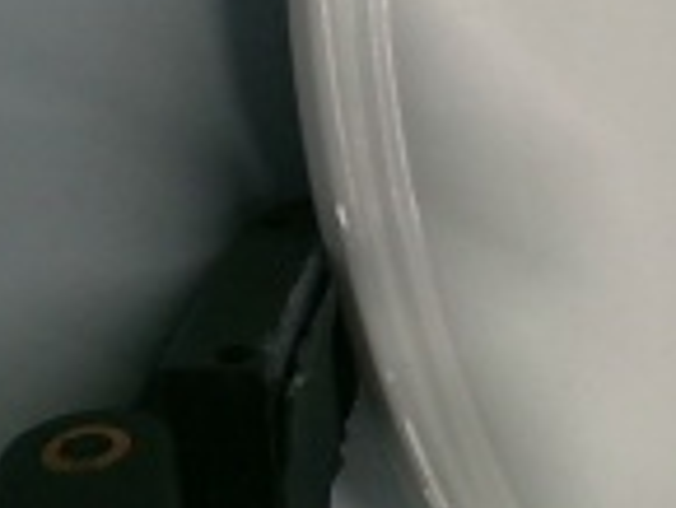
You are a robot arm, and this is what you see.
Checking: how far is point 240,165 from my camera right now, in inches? ~4.3 in
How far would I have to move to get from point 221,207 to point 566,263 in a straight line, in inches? ~2.3 in
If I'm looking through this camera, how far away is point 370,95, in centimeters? ~8.4 cm
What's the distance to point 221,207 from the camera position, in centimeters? ~10.8 cm
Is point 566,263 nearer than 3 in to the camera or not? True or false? False
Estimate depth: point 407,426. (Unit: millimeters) ~88 mm
